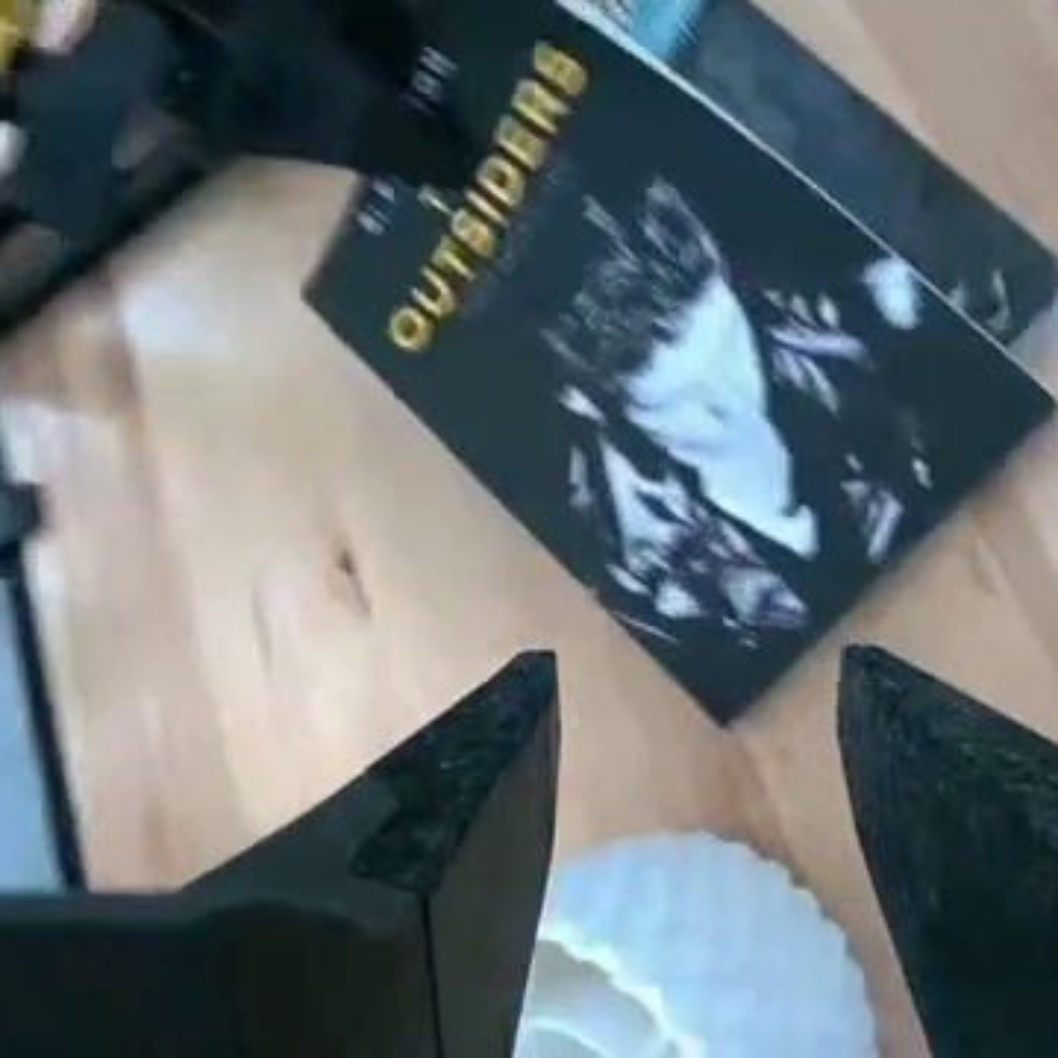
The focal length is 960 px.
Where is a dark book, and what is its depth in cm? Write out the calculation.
Pixel: (709, 386)
Edge pixels: (487, 483), (797, 173)
Apparent span = √((797 - 487)² + (483 - 173)²) = 438 px
Real span ≈ 13.9 cm
Distance from the camera = focal length · real span / apparent span = 960 · 13.9 / 438 = 30.5 cm
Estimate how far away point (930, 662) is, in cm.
28.8
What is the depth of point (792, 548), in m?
0.290
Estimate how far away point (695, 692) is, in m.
0.307
